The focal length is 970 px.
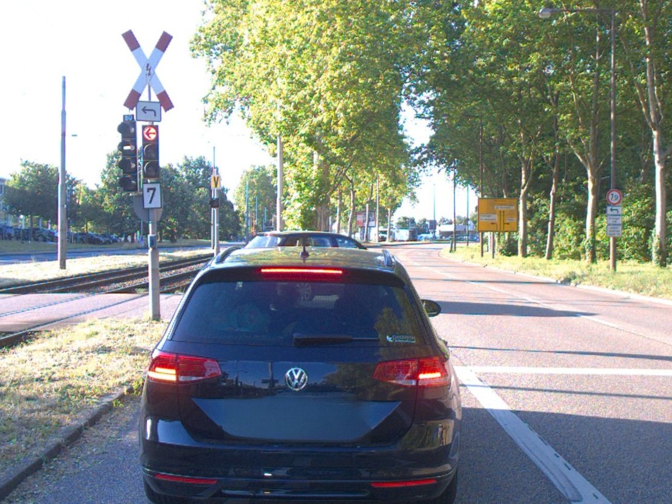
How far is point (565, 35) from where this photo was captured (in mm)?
49923

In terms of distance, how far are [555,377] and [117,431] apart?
17.7 ft

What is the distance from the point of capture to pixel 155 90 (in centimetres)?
1545

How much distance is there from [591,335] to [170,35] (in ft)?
27.4

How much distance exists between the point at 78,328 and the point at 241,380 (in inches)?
432

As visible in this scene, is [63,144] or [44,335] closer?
[44,335]

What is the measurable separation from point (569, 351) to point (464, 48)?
4324 cm

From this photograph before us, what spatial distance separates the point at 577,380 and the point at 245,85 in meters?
43.9

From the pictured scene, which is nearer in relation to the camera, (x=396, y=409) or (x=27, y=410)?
(x=396, y=409)

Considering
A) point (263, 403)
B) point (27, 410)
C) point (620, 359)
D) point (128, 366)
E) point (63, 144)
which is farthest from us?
point (63, 144)

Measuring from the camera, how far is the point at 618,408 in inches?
357

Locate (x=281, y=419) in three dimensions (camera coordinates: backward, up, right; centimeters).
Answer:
(-472, -78, -26)

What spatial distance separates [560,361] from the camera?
12472 millimetres

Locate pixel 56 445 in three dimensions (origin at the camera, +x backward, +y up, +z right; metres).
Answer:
(-6.75, -1.28, -1.94)

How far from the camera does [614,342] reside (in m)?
15.0

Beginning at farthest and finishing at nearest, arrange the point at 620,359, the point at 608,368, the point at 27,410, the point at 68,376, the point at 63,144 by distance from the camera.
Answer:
the point at 63,144
the point at 620,359
the point at 608,368
the point at 68,376
the point at 27,410

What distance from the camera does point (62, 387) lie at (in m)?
8.66

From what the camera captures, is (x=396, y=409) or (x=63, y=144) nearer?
(x=396, y=409)

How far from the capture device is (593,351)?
45.0 feet

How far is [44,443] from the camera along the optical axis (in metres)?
6.80

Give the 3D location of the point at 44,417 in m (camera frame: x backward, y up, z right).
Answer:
(-7.54, -1.22, -2.26)

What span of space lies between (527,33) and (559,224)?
27.3 metres

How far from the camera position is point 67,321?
1686 cm
